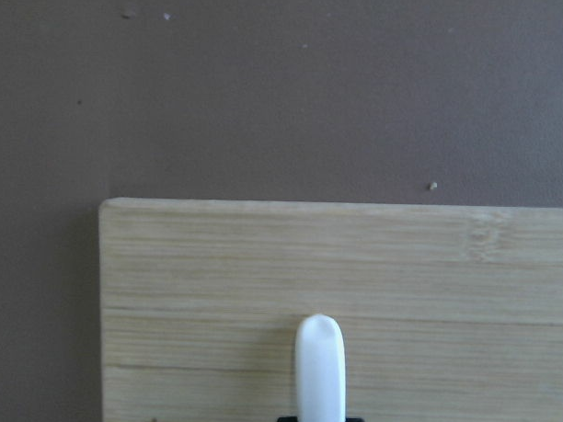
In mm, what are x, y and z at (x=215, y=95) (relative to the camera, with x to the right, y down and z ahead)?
(-26, -47, 171)

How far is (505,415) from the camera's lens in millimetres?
160

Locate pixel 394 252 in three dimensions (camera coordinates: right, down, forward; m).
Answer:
(0.041, 0.015, 0.156)

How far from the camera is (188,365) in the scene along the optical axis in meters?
0.16

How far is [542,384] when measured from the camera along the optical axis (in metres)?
0.16

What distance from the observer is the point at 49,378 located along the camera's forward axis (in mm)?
186

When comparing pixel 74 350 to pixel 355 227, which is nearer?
pixel 355 227

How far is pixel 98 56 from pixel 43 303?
0.11 m

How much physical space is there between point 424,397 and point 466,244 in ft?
0.20

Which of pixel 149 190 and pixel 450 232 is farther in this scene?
pixel 149 190

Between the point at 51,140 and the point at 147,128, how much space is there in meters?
0.04

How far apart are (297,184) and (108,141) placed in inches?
3.14

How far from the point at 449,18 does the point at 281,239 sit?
0.11m

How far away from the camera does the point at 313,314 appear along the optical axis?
0.520 feet

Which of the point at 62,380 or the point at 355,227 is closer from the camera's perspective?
the point at 355,227

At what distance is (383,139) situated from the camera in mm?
170

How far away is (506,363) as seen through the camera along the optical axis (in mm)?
158

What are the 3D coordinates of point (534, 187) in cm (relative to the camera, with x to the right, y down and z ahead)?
(10.1, -1.0, 16.8)

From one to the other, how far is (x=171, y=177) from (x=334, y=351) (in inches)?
3.66

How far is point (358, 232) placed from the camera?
15.6cm

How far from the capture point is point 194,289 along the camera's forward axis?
6.33 inches
